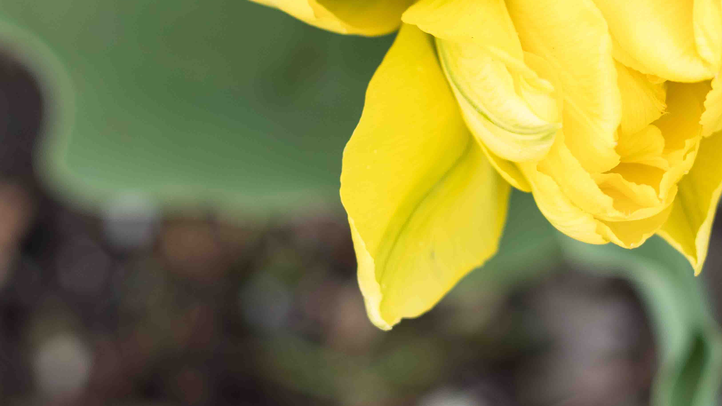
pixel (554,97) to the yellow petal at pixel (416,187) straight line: 1.0 inches
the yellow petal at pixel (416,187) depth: 8.0 inches
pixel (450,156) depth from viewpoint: 8.2 inches
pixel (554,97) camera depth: 7.5 inches
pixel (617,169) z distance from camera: 7.9 inches
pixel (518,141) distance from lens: 7.6 inches
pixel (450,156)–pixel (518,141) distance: 0.7 inches
